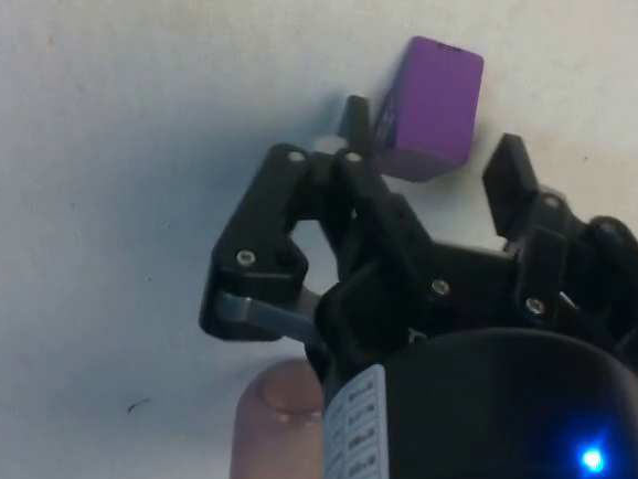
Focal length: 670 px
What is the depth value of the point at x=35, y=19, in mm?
231 millimeters
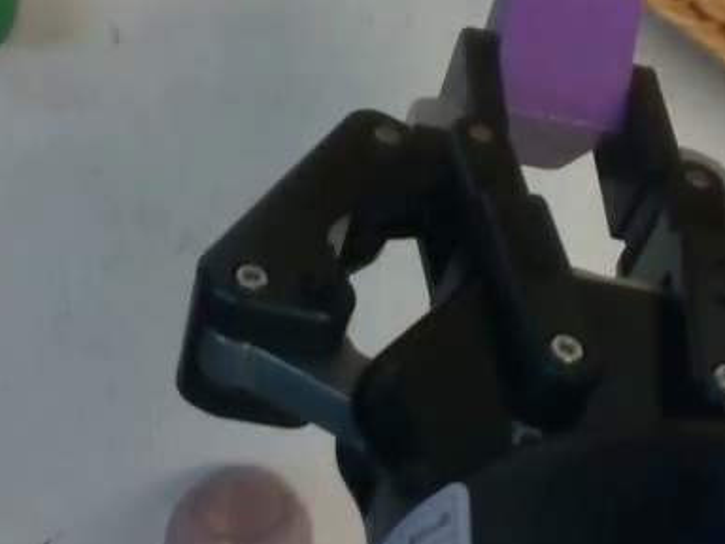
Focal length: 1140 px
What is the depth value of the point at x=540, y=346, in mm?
138 millimeters
